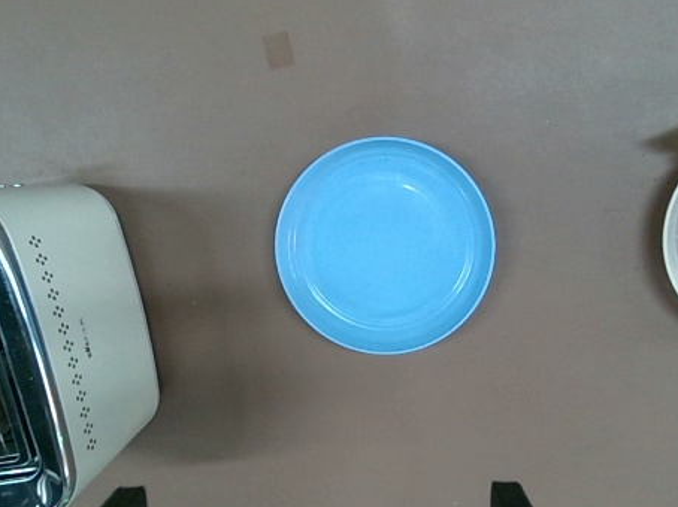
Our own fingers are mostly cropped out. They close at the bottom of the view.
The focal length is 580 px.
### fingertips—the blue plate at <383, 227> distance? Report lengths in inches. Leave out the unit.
15.3

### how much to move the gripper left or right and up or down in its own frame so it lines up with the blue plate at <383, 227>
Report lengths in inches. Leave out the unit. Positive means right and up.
(1.2, 3.0)

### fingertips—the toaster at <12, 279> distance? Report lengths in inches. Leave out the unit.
12.6

